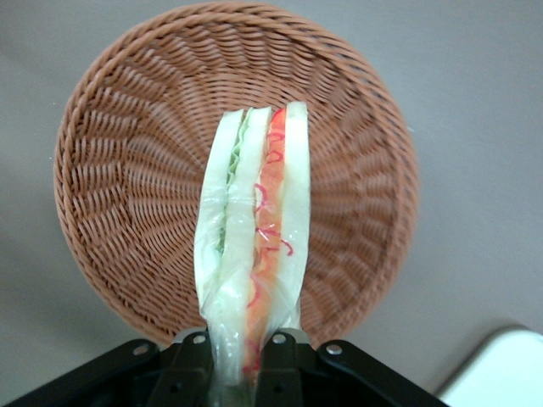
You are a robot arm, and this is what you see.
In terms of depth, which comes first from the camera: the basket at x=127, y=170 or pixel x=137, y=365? Pixel x=137, y=365
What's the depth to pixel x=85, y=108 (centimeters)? 25.5 cm
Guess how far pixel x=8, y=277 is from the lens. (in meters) 0.357 m
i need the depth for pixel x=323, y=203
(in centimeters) 29.4 cm
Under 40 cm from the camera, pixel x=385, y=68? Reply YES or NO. YES
